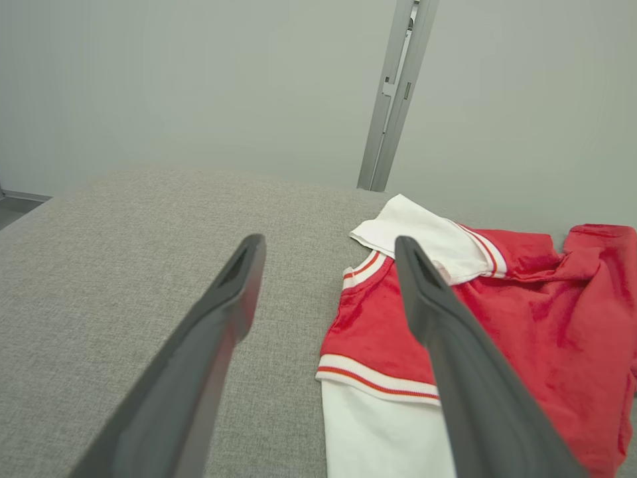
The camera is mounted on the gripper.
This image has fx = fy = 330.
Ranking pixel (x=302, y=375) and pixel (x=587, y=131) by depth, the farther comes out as pixel (x=587, y=131).
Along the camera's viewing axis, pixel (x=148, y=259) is 28 centimetres out.
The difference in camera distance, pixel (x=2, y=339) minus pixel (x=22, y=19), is -43 centimetres.
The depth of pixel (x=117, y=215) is 34 centimetres.
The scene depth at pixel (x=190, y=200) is 38 centimetres.
